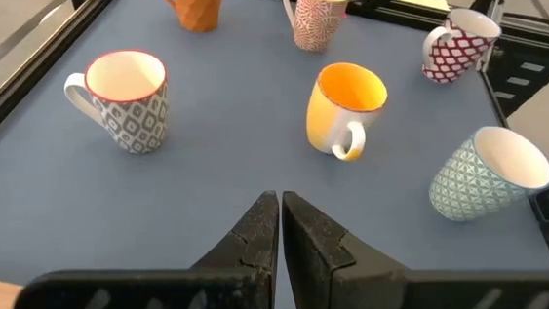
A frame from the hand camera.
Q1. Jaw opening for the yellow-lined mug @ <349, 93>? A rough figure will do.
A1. 8 cm.

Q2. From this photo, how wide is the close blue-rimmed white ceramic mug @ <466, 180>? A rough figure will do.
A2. 8 cm.

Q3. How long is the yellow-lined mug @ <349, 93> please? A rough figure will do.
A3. 12 cm.

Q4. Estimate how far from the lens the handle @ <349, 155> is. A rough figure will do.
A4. 37 cm.

